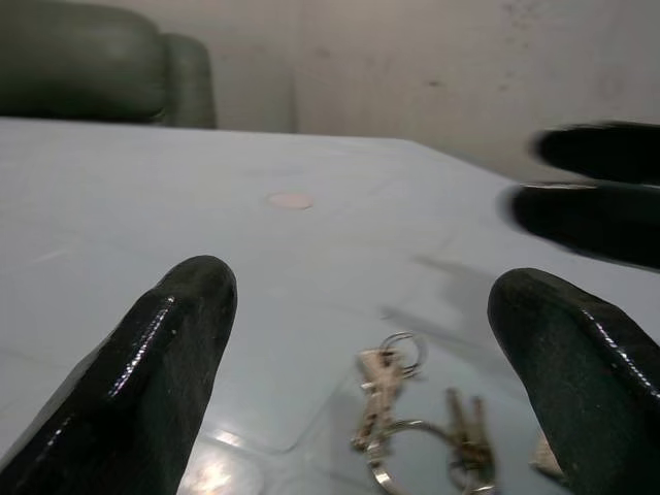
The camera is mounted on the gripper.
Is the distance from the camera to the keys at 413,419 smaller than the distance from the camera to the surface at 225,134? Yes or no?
yes

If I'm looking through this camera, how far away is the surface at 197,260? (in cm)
around 9.7 cm

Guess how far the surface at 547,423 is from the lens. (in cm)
around 8.0 cm

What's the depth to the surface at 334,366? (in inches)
around 8.2 in

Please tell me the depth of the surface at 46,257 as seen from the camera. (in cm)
around 27.8 cm

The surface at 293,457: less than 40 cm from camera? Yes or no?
yes

